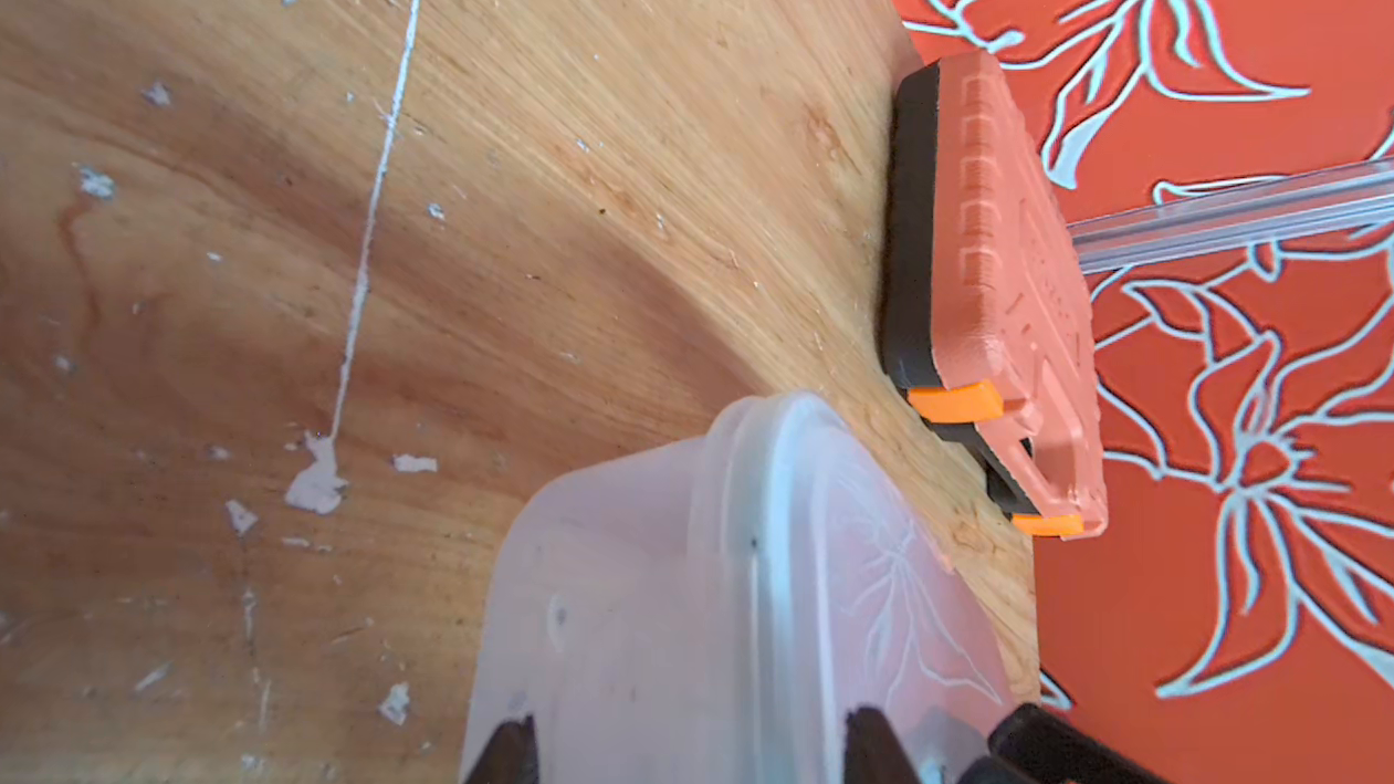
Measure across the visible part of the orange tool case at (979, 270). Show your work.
True size ~ 26.1 cm
Edges: (959, 56), (1002, 508)
Apparent size = sqrt((1002 - 959)**2 + (508 - 56)**2) = 454 px
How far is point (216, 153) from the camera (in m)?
0.131
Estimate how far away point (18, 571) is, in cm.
10.3
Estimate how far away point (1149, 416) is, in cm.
62.7
